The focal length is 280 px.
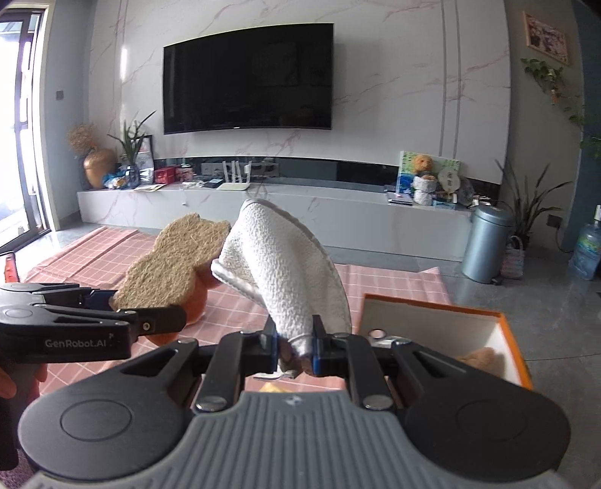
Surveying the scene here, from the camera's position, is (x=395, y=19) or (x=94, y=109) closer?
(x=395, y=19)

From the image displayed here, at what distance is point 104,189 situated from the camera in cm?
191.8

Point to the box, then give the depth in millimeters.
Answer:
(516, 355), 243 millimeters

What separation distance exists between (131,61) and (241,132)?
4.010ft

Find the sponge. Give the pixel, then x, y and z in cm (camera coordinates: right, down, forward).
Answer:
(172,264), at (-10.0, 1.5, 20.4)

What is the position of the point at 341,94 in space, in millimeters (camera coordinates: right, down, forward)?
(244, -895, 1521)

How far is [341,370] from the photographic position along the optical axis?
94mm

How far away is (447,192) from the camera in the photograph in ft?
4.949

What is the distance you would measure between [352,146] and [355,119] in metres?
0.172

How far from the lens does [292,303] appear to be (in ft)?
0.392

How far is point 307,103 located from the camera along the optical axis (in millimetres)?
1492

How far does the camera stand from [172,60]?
149.8cm

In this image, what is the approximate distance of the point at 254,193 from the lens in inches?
64.05

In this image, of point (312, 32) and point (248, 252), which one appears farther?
point (312, 32)

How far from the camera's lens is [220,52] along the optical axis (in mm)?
1437

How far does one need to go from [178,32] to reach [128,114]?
2.550ft

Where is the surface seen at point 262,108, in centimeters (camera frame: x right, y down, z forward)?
(-22.7, -81.7, 155.4)

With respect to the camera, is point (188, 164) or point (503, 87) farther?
point (188, 164)

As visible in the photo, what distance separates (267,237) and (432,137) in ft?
5.614
